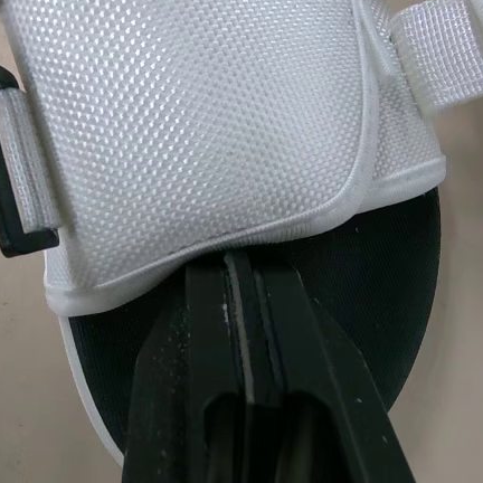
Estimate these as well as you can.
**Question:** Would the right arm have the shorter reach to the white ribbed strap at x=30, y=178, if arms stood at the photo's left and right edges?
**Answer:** no

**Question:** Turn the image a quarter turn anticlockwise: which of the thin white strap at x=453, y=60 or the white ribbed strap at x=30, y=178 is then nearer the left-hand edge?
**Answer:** the thin white strap

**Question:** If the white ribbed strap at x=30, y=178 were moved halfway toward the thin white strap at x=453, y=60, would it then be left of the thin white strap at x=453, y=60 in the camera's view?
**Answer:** yes

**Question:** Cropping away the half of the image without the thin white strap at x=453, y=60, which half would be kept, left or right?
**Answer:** right

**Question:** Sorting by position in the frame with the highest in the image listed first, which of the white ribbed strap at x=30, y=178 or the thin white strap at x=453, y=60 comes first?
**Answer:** the thin white strap

